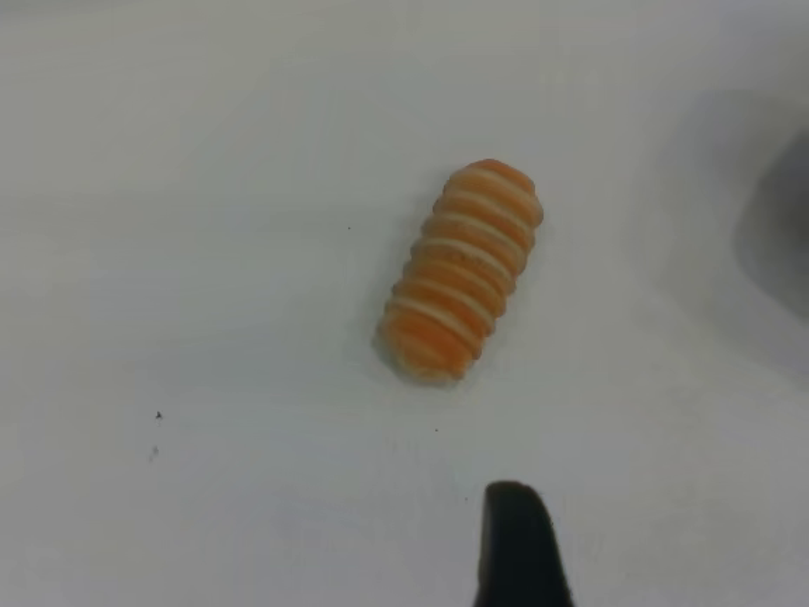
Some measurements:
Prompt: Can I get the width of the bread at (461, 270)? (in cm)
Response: Approx. 6.2 centimeters.

